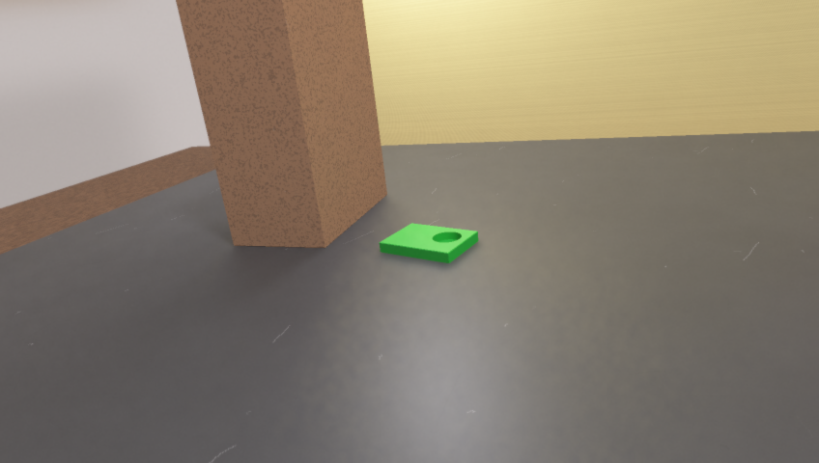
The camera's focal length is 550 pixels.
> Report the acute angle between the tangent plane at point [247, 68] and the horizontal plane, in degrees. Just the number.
90
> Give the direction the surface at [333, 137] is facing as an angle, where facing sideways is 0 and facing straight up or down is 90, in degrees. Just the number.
0
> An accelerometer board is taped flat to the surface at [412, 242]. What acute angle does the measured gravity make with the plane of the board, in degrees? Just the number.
89
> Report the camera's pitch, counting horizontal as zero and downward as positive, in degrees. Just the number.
20
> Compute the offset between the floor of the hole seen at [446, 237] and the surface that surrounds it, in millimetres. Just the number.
7
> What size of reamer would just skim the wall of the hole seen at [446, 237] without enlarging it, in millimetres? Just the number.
24
